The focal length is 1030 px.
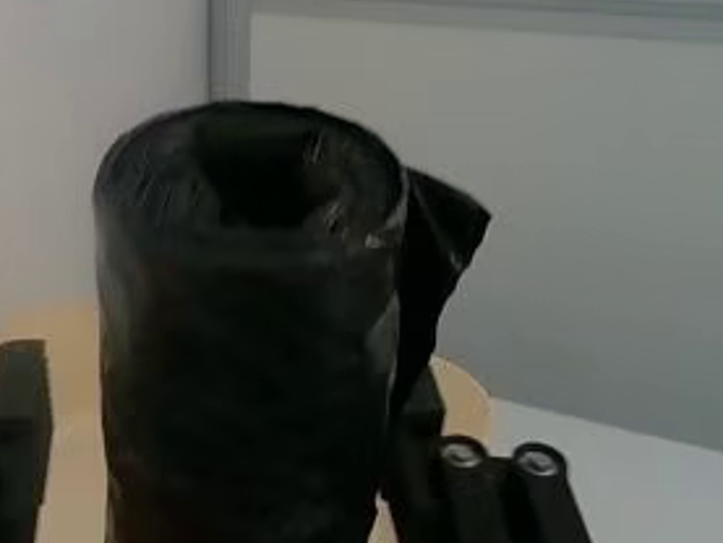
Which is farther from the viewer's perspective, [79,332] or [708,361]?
[708,361]

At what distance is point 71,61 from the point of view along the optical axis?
553 millimetres

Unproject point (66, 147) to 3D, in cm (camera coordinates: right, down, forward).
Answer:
(-16.8, -7.1, 57.3)

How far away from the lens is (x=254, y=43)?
2.333 feet

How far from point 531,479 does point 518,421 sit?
54.2 cm

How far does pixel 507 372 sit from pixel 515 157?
0.155 meters

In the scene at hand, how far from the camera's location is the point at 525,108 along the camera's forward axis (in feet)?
2.226

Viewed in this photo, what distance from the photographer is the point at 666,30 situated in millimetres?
636

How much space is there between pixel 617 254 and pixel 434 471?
1.847 ft

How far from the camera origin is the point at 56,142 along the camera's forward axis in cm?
56.0

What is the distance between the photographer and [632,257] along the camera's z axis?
0.698m

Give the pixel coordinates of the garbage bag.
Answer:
(241,345)

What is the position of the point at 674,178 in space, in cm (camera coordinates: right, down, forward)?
(18.9, -5.7, 67.3)

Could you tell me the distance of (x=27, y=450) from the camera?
153 mm

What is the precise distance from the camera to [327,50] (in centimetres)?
70.0

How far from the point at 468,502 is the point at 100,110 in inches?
19.39
